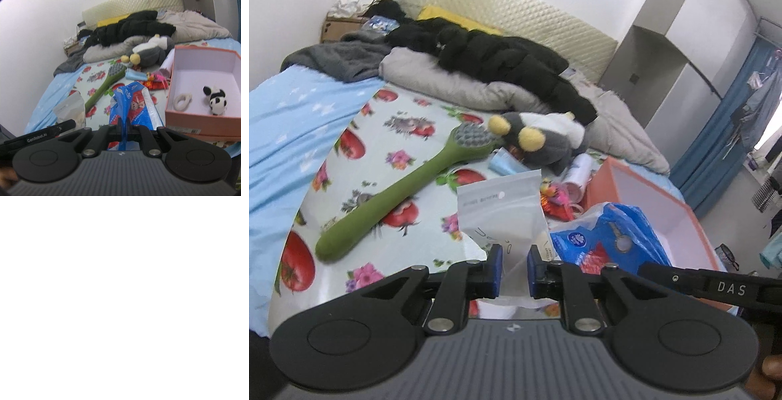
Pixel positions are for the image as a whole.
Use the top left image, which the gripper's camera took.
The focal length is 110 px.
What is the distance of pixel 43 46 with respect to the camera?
1.304 meters

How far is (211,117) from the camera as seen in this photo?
0.547 ft

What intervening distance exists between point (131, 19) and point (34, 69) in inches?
55.12

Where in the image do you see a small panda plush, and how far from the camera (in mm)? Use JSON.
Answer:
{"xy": [217, 101], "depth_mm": 238}

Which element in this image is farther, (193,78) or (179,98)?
(193,78)

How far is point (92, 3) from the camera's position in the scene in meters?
1.524

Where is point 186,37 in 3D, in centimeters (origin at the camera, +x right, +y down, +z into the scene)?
(44.1, -39.0, 60.9)

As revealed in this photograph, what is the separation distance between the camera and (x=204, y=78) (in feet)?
1.246

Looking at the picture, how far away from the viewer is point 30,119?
0.612m

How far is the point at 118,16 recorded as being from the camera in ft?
5.309

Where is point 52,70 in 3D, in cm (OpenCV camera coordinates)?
(-111.5, -37.2, 152.3)

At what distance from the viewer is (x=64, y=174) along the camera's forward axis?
1.53 inches

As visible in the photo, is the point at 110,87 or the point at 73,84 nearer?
the point at 110,87

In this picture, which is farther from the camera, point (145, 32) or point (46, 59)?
point (46, 59)

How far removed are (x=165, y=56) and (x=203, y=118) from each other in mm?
432

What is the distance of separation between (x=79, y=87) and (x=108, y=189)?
0.646 m

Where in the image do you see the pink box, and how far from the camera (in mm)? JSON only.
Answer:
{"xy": [202, 122], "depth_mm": 187}

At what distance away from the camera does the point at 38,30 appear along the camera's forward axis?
45.38 inches

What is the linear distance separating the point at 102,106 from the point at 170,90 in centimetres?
30.1
